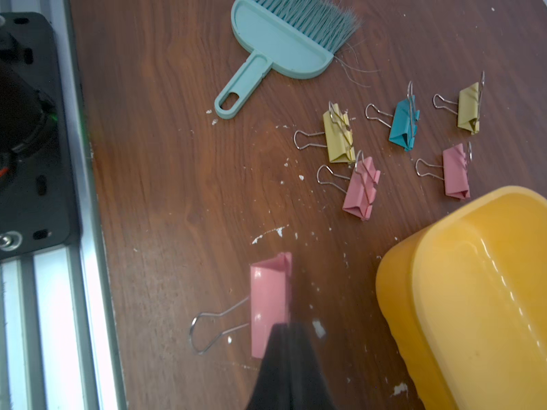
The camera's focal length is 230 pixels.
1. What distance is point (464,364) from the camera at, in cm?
20.9
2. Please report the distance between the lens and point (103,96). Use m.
0.226
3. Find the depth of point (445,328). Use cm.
21.5
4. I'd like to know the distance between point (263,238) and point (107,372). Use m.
0.149
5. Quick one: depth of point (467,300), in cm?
22.9
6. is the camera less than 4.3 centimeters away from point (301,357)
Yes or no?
No.
